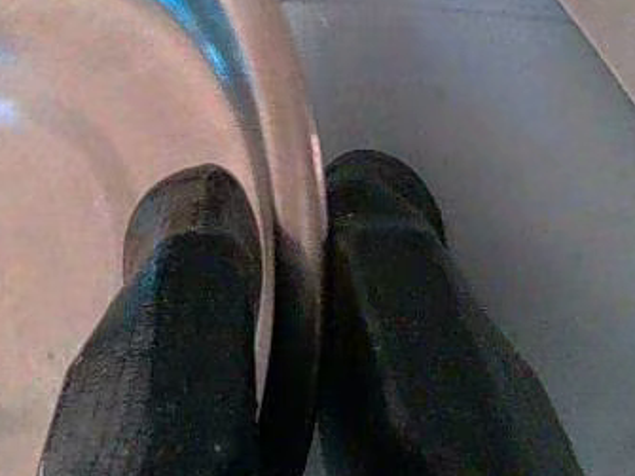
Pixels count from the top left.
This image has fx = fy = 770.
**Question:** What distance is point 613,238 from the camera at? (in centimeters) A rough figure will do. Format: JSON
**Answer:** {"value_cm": 9}

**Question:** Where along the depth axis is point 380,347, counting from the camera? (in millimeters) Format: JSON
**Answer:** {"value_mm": 65}

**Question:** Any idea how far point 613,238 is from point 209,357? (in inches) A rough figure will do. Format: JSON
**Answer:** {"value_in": 2}

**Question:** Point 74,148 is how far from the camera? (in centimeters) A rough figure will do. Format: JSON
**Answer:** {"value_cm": 13}

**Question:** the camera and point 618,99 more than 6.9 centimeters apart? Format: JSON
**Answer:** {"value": true}

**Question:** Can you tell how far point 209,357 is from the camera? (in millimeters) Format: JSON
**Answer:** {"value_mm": 65}

